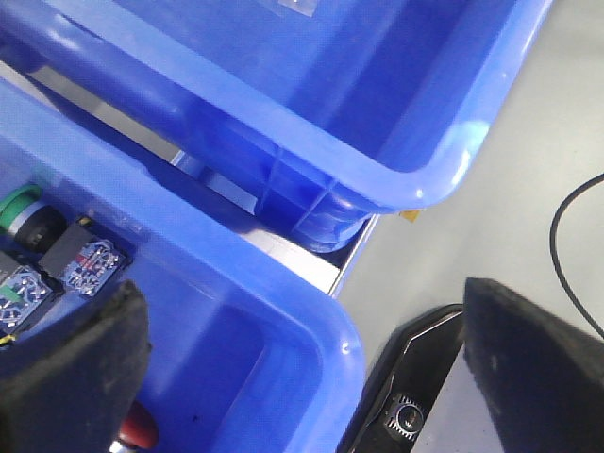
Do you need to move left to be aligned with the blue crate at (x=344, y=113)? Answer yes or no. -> No
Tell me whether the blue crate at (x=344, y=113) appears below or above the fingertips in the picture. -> Above
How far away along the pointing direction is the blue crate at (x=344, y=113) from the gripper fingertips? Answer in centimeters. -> 26.9
